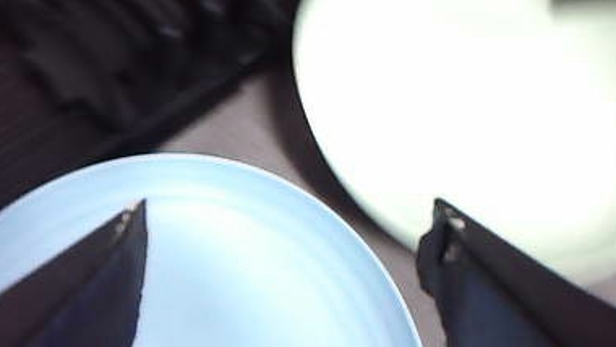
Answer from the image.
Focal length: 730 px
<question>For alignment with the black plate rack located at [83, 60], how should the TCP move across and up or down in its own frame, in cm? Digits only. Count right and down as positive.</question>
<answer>-10.2, 4.8</answer>
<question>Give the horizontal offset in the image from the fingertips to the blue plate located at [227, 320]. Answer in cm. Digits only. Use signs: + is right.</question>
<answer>-2.8</answer>
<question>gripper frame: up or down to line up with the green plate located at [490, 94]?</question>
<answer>down</answer>
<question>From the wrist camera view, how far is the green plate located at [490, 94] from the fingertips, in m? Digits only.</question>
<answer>0.304</answer>
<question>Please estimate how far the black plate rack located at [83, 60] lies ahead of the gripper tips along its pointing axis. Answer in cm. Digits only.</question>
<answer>23.6</answer>
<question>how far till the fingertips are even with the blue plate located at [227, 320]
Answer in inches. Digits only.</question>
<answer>6.2</answer>
